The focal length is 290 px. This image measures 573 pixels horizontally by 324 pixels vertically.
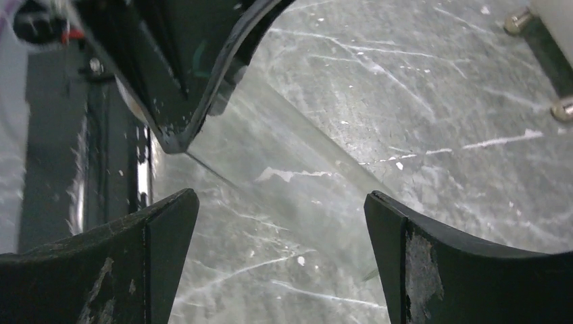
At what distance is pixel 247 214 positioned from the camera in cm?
28.6

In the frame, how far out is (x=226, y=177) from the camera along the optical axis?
297mm

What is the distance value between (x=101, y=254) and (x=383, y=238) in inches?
3.87

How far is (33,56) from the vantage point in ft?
1.06

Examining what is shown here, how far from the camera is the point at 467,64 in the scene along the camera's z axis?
0.36m

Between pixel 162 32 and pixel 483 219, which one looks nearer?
pixel 162 32

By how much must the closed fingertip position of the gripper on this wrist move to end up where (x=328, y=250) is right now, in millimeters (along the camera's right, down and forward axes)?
(40, 67, 130)

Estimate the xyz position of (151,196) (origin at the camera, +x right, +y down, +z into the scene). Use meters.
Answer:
(-0.138, 0.035, 0.287)

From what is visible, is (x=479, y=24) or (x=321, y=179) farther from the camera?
(x=479, y=24)

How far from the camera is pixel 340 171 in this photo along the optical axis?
30.4cm

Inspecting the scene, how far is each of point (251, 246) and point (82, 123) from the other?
21.5 cm

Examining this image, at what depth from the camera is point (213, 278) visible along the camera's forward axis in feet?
0.88

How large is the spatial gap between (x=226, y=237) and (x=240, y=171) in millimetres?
67

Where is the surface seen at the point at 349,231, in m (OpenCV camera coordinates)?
(0.056, 0.069, 0.286)

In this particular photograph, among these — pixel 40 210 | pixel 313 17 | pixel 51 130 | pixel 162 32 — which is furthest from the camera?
pixel 313 17

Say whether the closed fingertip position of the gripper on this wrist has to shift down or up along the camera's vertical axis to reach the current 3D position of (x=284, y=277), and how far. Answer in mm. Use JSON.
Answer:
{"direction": "down", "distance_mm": 89}

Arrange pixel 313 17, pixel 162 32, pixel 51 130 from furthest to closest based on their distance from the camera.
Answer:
pixel 313 17
pixel 51 130
pixel 162 32

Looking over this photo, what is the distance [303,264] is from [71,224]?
0.719 ft

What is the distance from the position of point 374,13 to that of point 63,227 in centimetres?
41.6

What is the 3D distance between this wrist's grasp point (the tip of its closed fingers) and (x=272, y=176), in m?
0.15

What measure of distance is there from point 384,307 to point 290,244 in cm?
10.3

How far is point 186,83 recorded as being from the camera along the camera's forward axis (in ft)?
0.44

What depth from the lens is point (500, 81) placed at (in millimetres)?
351

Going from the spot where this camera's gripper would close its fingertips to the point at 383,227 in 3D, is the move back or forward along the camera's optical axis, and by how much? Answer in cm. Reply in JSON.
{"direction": "back", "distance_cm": 2.9}

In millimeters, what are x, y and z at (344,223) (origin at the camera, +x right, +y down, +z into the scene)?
(52, 61, 289)

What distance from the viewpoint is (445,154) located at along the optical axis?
0.32m

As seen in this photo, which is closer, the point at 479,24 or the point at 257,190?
the point at 257,190
